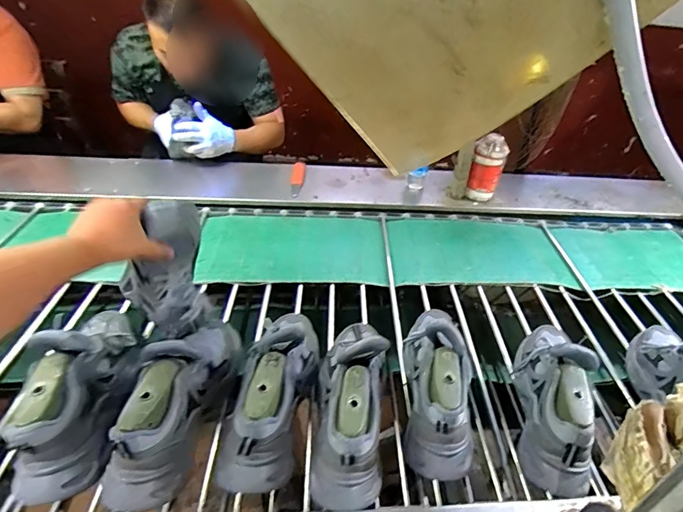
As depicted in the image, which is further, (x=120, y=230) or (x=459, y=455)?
(x=459, y=455)

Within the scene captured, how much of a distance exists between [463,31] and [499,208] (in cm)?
118.7

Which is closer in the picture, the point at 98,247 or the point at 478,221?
the point at 98,247

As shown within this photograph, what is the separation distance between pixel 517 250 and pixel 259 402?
813mm

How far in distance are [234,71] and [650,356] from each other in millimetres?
1356

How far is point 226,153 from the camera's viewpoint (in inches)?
52.88

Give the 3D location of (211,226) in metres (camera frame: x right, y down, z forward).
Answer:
(-0.329, -0.077, 1.140)

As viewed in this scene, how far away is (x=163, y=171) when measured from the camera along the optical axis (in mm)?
1365

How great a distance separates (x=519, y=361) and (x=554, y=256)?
467 millimetres

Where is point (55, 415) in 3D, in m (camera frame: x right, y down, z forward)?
(-0.368, 0.207, 0.594)

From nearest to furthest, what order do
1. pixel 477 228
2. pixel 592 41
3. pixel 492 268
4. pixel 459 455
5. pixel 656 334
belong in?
pixel 592 41, pixel 459 455, pixel 656 334, pixel 492 268, pixel 477 228

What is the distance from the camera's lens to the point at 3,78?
53.27 inches

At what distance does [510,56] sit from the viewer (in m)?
0.157

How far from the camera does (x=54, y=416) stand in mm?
594

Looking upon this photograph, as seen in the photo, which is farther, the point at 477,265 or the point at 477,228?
the point at 477,228

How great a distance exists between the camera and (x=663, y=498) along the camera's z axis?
0.359 meters

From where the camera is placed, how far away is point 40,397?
0.593 metres

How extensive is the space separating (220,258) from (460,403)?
2.174 ft

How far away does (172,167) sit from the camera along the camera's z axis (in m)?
1.350

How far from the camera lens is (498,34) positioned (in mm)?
151

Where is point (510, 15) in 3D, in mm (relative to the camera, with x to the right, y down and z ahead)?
(59, -84, 145)

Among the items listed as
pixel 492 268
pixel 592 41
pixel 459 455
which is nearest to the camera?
pixel 592 41

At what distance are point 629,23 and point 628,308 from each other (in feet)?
3.549
